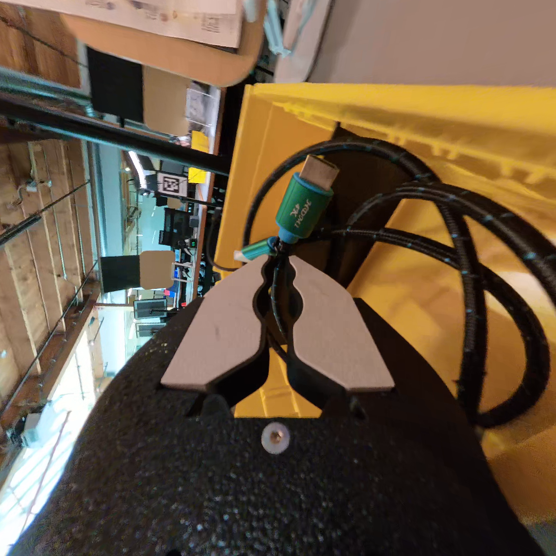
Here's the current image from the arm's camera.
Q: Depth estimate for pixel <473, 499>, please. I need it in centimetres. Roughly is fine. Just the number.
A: 4
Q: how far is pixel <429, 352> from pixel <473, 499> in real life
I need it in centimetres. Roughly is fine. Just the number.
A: 12
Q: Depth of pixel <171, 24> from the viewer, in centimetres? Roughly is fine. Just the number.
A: 25
